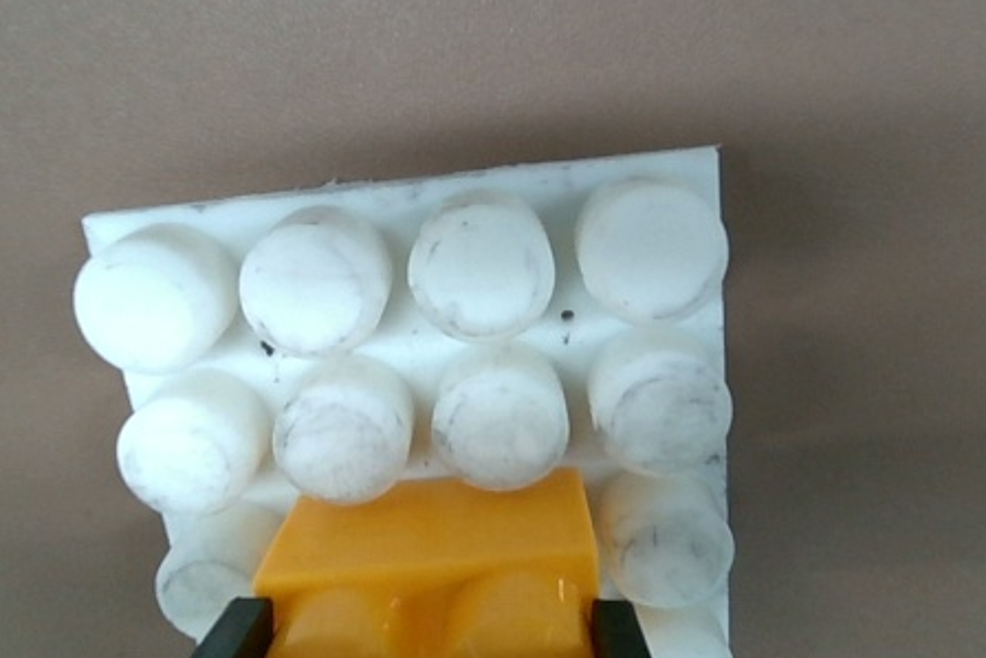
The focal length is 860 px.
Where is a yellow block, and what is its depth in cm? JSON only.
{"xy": [436, 595], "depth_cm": 15.0}
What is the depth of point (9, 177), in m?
0.175
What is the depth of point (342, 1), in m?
0.163
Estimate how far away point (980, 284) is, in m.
0.181
